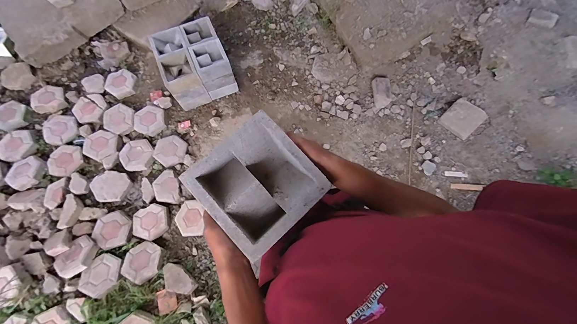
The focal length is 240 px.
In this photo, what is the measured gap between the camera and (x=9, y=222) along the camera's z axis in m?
1.398

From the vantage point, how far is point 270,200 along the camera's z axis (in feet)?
1.533

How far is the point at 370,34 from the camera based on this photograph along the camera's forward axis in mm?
1583

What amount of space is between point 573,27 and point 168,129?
9.151ft

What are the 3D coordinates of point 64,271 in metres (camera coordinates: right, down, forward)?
(-1.178, 0.579, 1.285)

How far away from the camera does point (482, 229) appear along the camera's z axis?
227 millimetres

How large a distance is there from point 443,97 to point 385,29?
0.610m

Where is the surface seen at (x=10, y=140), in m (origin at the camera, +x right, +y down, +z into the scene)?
(-1.789, -0.138, 1.567)

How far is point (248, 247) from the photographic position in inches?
16.46

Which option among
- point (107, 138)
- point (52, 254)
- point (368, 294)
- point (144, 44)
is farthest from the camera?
point (144, 44)

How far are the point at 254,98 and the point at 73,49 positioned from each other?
4.632 ft

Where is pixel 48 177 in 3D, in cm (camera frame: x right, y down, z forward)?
(-146.9, 9.6, 149.4)

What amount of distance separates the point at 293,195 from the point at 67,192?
1.690m

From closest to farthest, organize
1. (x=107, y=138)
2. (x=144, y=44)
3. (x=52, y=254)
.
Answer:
(x=52, y=254), (x=107, y=138), (x=144, y=44)

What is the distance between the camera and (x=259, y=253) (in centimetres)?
41.8

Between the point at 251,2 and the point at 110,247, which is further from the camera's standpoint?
the point at 251,2

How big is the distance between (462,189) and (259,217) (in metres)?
1.547

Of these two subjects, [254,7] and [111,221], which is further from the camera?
[254,7]

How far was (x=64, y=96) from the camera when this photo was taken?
1687mm

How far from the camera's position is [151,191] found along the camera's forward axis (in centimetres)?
149.9

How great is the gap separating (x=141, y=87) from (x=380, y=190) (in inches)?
74.30

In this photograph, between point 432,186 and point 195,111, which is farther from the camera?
point 195,111

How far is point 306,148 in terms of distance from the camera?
0.466 meters
